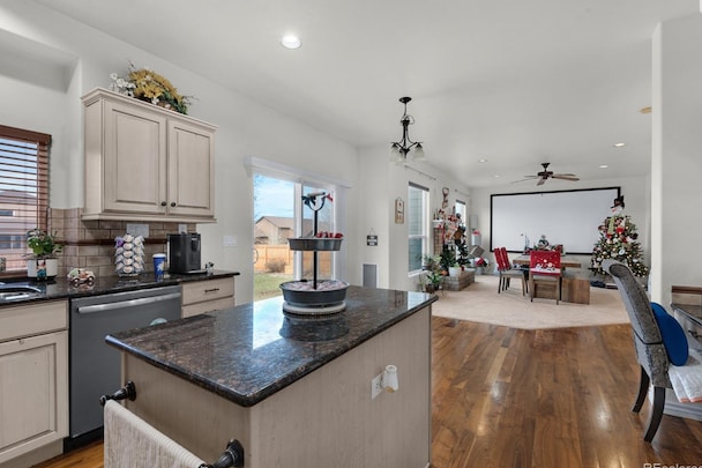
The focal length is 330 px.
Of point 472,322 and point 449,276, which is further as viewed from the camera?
point 449,276

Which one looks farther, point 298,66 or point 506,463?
point 298,66

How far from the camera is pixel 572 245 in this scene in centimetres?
901

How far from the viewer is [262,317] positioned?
1407 millimetres

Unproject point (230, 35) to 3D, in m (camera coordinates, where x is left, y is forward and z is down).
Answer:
(0.89, 2.42, -1.46)

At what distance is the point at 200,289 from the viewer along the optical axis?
2478mm

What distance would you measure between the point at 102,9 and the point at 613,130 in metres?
5.82

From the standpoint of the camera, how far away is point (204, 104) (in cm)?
309

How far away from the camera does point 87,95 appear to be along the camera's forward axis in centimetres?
222

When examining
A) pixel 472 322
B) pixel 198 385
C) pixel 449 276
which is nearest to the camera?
pixel 198 385

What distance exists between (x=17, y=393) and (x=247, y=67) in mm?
2684

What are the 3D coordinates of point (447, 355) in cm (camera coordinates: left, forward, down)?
(-99, 344, 125)

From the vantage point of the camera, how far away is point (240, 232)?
3421 millimetres

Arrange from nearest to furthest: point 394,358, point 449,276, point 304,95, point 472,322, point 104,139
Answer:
point 394,358 < point 104,139 < point 304,95 < point 472,322 < point 449,276

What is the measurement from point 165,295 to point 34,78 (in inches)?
68.5

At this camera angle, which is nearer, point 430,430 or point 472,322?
point 430,430

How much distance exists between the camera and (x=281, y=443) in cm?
84

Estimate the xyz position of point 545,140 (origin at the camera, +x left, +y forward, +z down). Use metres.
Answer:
(-3.02, 5.16, -1.45)

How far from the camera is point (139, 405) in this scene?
1.05 meters

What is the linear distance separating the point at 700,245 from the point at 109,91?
4051 millimetres

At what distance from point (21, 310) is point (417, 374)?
200cm

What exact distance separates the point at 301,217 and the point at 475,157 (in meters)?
3.82

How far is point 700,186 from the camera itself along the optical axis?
7.25ft
